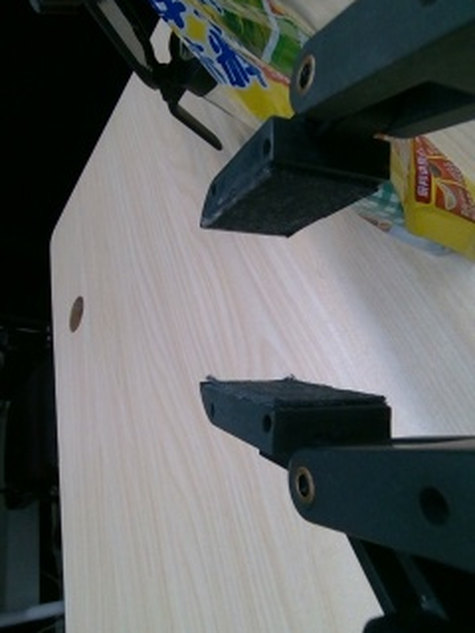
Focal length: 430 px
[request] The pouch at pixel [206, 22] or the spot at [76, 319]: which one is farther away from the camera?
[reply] spot at [76, 319]
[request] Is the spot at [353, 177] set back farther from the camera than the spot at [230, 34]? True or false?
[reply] false
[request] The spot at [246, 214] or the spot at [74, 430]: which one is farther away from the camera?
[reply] spot at [74, 430]
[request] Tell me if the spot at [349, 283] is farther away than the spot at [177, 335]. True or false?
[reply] false
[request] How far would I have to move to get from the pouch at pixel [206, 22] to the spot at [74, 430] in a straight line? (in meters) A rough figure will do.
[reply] 0.46
